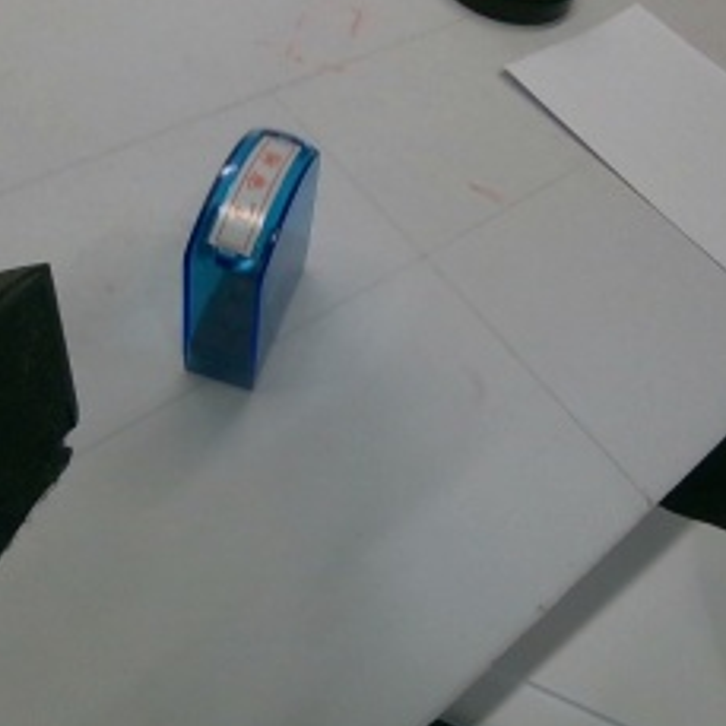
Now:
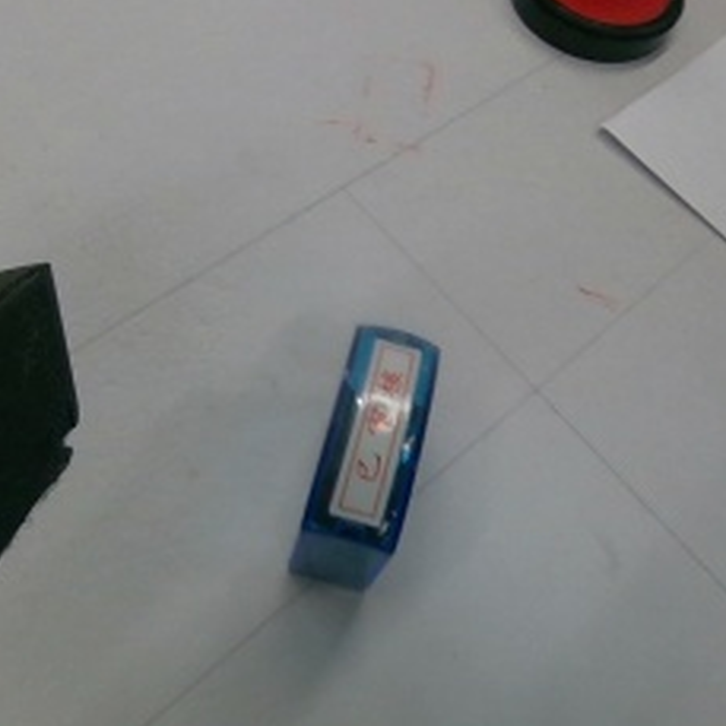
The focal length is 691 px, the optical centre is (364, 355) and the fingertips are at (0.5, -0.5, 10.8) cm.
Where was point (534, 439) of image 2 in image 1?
[417, 292]
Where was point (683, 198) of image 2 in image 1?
[570, 128]
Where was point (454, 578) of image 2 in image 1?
[334, 389]
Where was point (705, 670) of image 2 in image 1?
[553, 482]
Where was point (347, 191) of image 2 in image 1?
[274, 94]
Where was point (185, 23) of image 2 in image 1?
out of view
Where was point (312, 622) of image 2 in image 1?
[203, 411]
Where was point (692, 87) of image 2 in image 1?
[586, 48]
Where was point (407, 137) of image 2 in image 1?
[331, 60]
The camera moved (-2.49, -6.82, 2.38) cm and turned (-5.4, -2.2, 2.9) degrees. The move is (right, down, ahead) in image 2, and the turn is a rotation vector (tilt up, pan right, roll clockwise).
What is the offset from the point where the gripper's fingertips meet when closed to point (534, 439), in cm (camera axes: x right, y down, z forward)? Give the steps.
Match in image 1: (417, 292)
Lens distortion: small
With the camera's turn undone = (417, 292) rotated by (5.4, 2.2, -2.9) degrees = (440, 222)
Shift in y = 222 − 439 = -217 px
Pixels from centre = 222 − 355 = -133 px
Depth = (focal length × move down − pixels from centre × move ahead) / shift = (691 × (-6.82) − (-133) × 2.38) / (-217) = (-4712.62 − (-316.54)) / (-217) = -4396.08 / (-217) = 20.3 cm
Right of the camera = (x − centre x) × depth / focal length = (534 − 364) × 20.3 / 691 = 5.0 cm
Down from the camera = (y − centre y) × depth / focal length = (439 − 355) × 20.3 / 691 = 2.5 cm
From the fingertips = (right, down, depth) − fingertips = (5.0, 2.5, 20.3) − (0.5, -0.5, 10.8) = (4.5, 3.0, 9.5) cm
Between the fingers? no
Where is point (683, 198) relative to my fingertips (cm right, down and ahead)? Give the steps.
Match in image 1: (570, 128)
Lens distortion: small
With the camera's turn undone = (570, 128) rotated by (5.4, 2.2, -2.9) degrees = (594, 38)
Shift in y = 38 − 198 = -160 px
Pixels from centre = 38 − 355 = -317 px
Depth = (focal length × move down − pixels from centre × move ahead) / shift = (691 × (-6.82) − (-317) × 2.38) / (-160) = (-4712.62 − (-754.46)) / (-160) = -3958.16 / (-160) = 24.7 cm
Right of the camera = (x − centre x) × depth / focal length = (683 − 364) × 24.7 / 691 = 11.4 cm
Down from the camera = (y − centre y) × depth / focal length = (198 − 355) × 24.7 / 691 = -5.6 cm
From the fingertips = (right, down, depth) − fingertips = (11.4, -5.6, 24.7) − (0.5, -0.5, 10.8) = (10.9, -5.1, 13.9) cm
Between the fingers? no
